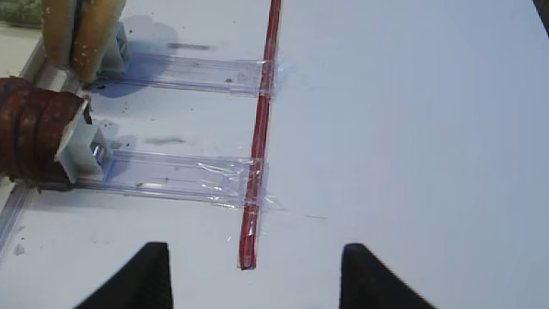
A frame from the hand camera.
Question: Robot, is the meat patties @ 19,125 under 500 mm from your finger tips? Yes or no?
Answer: yes

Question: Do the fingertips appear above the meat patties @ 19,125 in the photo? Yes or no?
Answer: no

